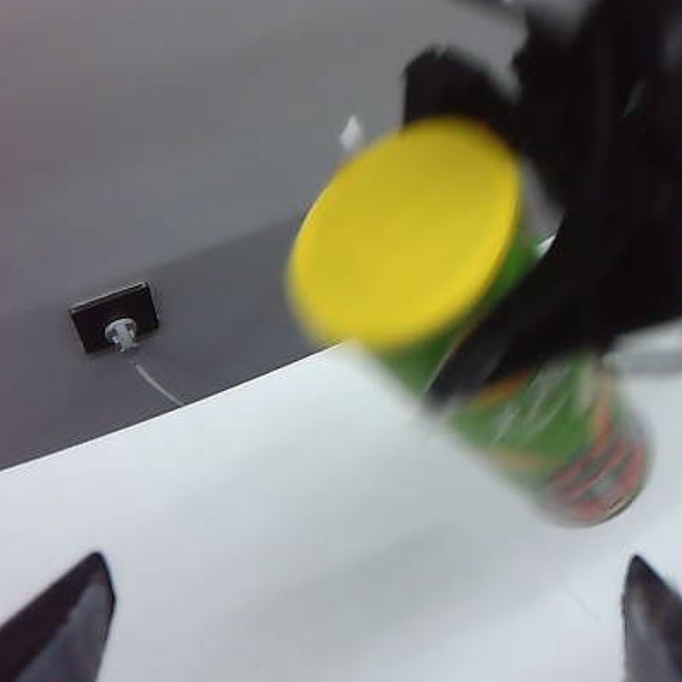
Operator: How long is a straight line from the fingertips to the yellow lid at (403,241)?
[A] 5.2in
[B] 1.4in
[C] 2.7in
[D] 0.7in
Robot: [A] 5.2in
